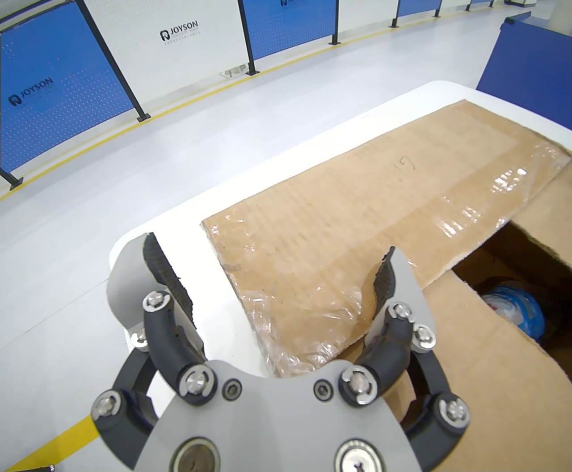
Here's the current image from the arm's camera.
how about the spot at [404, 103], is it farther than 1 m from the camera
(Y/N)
N
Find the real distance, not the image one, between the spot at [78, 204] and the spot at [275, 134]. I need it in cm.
roughly 161.1 cm
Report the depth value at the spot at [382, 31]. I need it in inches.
It's roughly 128.8 in from the lens.
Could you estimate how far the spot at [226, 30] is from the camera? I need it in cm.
That's 221.9 cm.
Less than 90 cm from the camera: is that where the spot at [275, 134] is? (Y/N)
N
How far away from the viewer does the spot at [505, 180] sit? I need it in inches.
The depth is 6.2 in.
